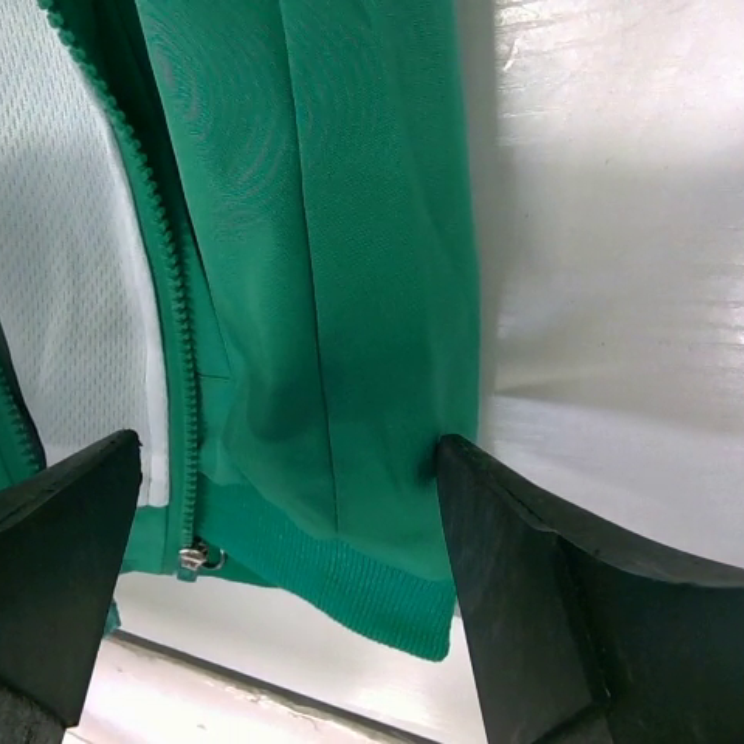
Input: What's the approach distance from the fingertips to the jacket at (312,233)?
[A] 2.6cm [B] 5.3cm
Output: A
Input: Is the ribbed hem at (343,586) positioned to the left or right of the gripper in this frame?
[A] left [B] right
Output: B
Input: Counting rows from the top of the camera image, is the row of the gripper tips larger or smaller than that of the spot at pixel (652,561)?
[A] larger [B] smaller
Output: B
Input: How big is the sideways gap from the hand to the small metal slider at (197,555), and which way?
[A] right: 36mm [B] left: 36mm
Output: B
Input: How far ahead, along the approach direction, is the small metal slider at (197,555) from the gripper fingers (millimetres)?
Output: 10mm.
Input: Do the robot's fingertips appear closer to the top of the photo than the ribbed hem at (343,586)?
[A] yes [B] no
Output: A
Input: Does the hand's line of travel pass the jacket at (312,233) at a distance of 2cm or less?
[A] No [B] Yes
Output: A
